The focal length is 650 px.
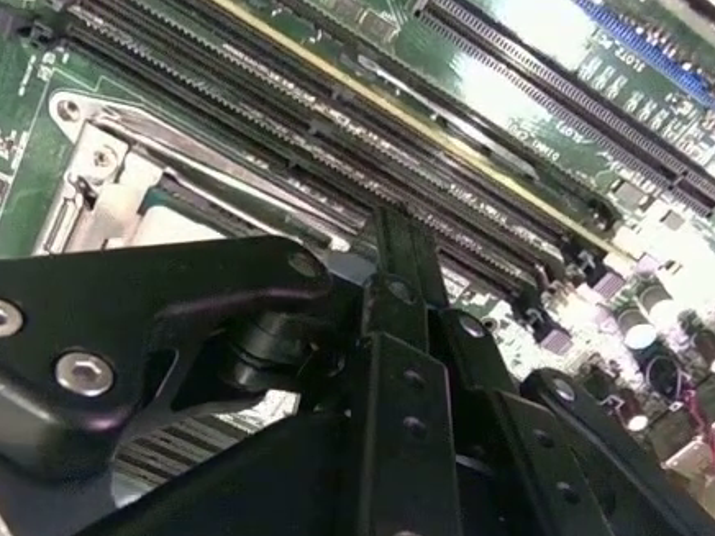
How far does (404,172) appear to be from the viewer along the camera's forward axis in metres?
0.17

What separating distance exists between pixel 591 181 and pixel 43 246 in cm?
14.6

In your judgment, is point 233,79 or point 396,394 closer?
point 396,394

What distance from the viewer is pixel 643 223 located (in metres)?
0.17

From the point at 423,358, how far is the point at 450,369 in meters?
0.01

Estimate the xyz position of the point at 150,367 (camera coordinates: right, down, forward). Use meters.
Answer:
(-0.031, 0.015, 0.095)

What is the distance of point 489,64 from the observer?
0.14 m

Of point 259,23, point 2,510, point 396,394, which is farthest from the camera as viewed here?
point 259,23

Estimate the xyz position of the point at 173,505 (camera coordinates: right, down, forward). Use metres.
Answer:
(-0.019, 0.025, 0.067)

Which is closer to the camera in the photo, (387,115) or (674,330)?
(387,115)

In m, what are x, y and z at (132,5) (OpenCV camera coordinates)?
(-0.051, -0.059, 0.146)

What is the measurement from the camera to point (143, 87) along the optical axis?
0.512ft

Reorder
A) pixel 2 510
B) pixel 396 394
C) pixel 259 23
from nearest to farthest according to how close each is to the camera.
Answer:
pixel 2 510 → pixel 396 394 → pixel 259 23

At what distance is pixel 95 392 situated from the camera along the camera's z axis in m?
0.07

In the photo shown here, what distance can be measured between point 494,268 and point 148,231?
9.3cm

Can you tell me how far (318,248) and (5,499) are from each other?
0.12 metres

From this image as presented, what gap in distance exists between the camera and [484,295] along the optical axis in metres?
0.19

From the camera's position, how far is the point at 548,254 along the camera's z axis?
0.17m

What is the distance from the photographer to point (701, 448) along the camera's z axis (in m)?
0.19

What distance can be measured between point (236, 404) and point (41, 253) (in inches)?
3.80

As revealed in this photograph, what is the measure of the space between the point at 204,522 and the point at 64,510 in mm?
16

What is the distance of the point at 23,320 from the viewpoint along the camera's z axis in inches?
2.93

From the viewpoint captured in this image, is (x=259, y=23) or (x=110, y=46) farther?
(x=110, y=46)
